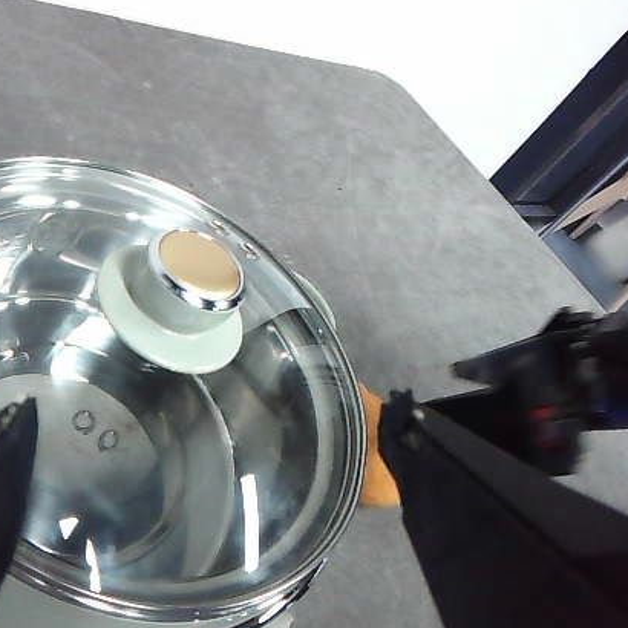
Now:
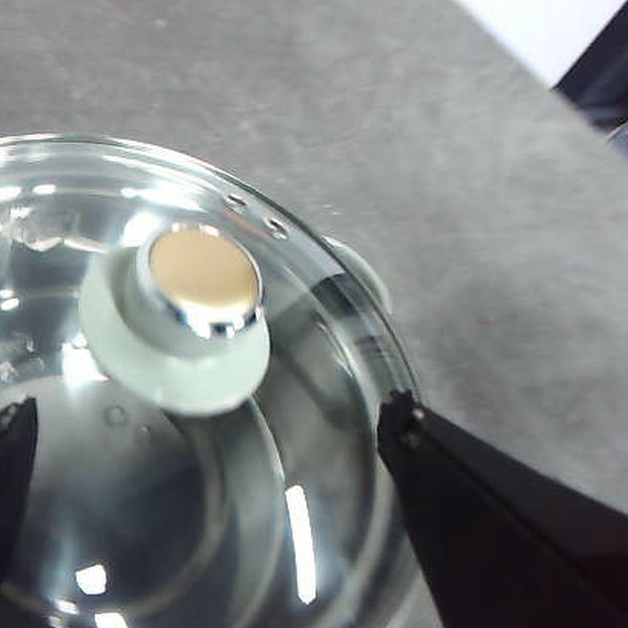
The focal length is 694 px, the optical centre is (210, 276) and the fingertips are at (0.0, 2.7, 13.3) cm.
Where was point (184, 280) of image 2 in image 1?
[184, 268]
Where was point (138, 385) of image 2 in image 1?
[141, 345]
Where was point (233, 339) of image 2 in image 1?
[217, 316]
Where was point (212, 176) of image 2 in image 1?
[198, 209]
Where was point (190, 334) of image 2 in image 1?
[186, 307]
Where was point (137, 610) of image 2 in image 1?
[106, 560]
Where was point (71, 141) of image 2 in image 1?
[94, 167]
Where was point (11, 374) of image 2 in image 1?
[13, 360]
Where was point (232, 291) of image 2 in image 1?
[219, 281]
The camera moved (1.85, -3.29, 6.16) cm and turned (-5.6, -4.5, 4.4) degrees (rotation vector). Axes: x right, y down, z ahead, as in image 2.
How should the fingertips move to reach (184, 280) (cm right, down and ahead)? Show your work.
Match in image 1: (184, 268)
Lens distortion: small
Corrected for the turn = (184, 268) rotated by (5.6, 4.5, -4.4) degrees = (235, 200)
Parallax in y = 200 - 280 = -80 px
Pixels from centre = 200 - 276 = -76 px
Depth = (focal length * move down - pixels from centre * move ahead) / parallax = (694 * (-3.29) - (-76) * 6.16) / (-80) = (-2283.26 - (-468.16)) / (-80) = -1815.1 / (-80) = 22.7 cm
Right of the camera = (x - centre x) * depth / focal length = (184 - 210) * 22.7 / 694 = -0.9 cm
Down from the camera = (y - centre y) * depth / focal length = (280 - 276) * 22.7 / 694 = 0.1 cm
From the fingertips = (right, down, depth) - fingertips = (-0.9, 0.1, 22.7) - (0.0, 2.7, 13.3) = (-0.9, -2.6, 9.4) cm
Between the fingers? no
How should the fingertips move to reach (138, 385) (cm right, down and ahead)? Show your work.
Match in image 1: (141, 345)
Lens distortion: small
Corrected for the turn = (141, 345) rotated by (5.6, 4.5, -4.4) degrees = (199, 280)
Parallax in y = 280 - 385 = -105 px
Pixels from centre = 280 - 276 = 4 px
Depth = (focal length * move down - pixels from centre * move ahead) / parallax = (694 * (-3.29) - 4 * 6.16) / (-105) = (-2283.26 - 24.64) / (-105) = -2307.9 / (-105) = 22.0 cm
Right of the camera = (x - centre x) * depth / focal length = (138 - 210) * 22.0 / 694 = -2.3 cm
Down from the camera = (y - centre y) * depth / focal length = (385 - 276) * 22.0 / 694 = 3.5 cm
From the fingertips = (right, down, depth) - fingertips = (-2.3, 3.5, 22.0) - (0.0, 2.7, 13.3) = (-2.3, 0.8, 8.7) cm
Between the fingers? no
